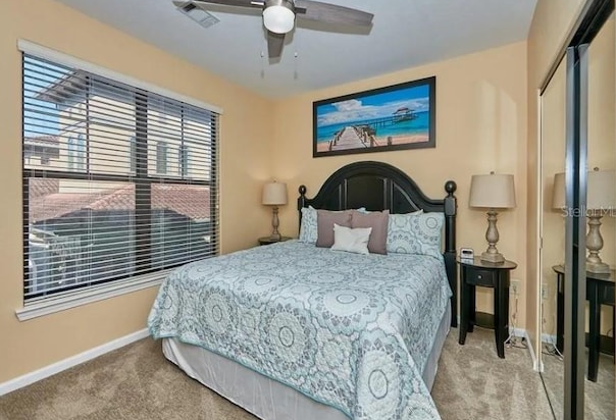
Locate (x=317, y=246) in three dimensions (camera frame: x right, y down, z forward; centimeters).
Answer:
(10, 38, 315)

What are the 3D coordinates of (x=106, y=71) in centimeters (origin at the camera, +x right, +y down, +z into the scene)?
(-168, -115, 249)

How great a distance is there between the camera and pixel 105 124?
99.1 inches

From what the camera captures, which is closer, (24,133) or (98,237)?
(24,133)

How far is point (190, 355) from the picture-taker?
2.10m

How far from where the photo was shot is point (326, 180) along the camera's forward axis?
3.82m

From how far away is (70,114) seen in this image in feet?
7.56

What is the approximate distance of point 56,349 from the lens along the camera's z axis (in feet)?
7.29

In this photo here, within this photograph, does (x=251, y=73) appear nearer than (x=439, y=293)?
No

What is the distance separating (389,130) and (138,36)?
2.66 metres

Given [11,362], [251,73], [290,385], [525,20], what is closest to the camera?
[290,385]

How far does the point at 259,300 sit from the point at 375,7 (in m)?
2.27

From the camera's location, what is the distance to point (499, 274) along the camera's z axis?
8.14 feet

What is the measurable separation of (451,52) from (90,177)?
3.48 m

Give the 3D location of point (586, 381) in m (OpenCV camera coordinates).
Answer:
(1.24, 0.76, 1.37)

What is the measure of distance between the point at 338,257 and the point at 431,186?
143 cm

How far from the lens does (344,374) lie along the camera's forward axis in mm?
1394

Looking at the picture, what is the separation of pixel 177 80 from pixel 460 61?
2886 millimetres

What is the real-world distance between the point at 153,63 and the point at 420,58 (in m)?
2.65

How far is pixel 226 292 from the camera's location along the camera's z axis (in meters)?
1.85

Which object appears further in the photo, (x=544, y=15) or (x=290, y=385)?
(x=544, y=15)

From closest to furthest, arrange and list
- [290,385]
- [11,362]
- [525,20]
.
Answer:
[290,385] → [11,362] → [525,20]

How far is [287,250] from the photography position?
293cm
